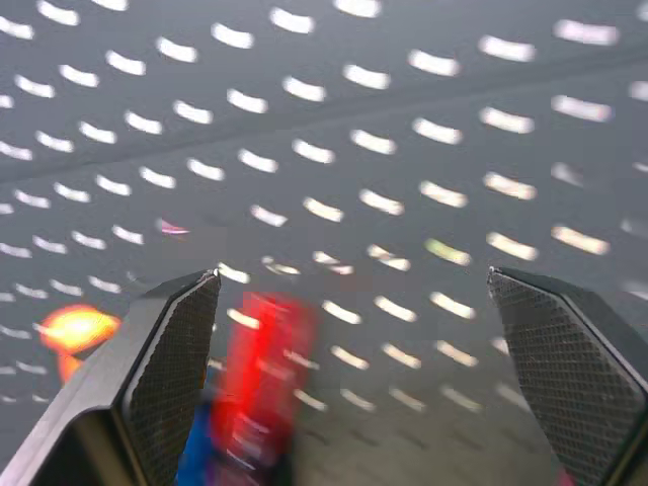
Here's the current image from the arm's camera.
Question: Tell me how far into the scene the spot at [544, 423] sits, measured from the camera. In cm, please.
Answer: 8.0 cm from the camera.

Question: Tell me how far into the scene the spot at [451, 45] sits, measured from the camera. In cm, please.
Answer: 15.6 cm from the camera.

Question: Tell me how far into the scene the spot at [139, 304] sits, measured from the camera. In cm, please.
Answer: 7.6 cm from the camera.

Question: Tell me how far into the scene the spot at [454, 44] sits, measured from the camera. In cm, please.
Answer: 15.5 cm from the camera.

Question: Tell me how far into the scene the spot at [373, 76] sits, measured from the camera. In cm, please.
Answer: 16.4 cm from the camera.

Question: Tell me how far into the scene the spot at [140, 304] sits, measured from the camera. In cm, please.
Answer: 7.6 cm from the camera.

